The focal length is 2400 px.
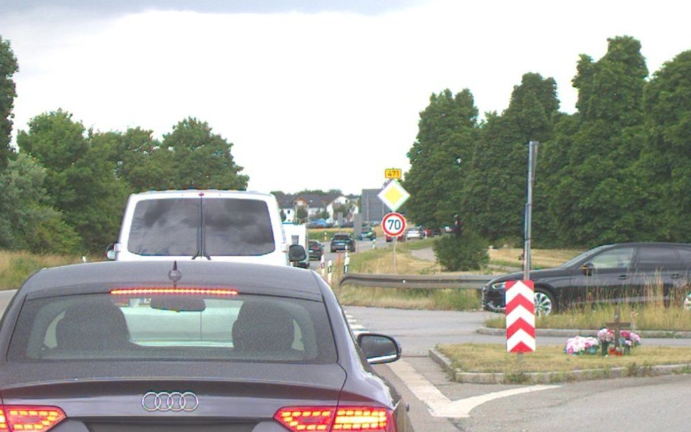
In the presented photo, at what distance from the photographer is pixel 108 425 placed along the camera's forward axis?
7.80 meters

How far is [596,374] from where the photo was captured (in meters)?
24.9

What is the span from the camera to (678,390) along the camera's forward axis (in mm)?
23354

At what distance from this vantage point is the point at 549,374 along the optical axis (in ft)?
81.0

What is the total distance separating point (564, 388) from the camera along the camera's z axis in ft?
77.5

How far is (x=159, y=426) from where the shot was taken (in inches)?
306

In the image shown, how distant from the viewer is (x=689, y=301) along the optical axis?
3910 centimetres

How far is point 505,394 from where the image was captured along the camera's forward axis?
2235cm
